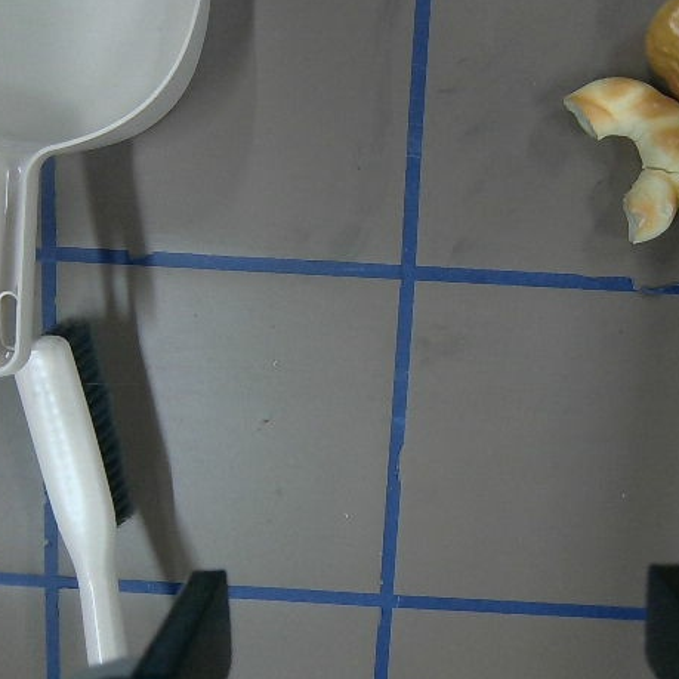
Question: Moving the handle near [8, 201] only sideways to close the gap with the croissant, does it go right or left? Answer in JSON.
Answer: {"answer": "right"}

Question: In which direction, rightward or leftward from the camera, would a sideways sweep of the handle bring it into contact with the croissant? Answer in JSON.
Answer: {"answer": "rightward"}

